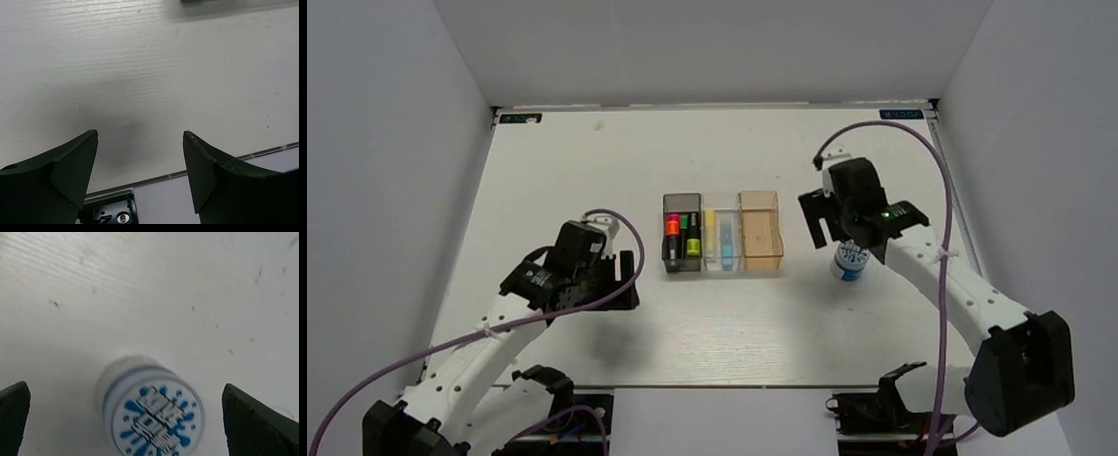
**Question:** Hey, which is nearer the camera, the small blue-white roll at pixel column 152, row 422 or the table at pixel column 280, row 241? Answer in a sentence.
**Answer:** Measured from the camera, the closer of the small blue-white roll at pixel column 152, row 422 and the table at pixel column 280, row 241 is the small blue-white roll.

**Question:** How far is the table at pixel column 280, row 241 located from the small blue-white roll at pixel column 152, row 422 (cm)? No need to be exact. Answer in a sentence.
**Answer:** The table at pixel column 280, row 241 and the small blue-white roll at pixel column 152, row 422 are 19 cm apart.

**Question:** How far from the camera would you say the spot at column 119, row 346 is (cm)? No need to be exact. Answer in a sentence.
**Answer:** From the viewpoint of this photo, the spot at column 119, row 346 is 28 cm away.

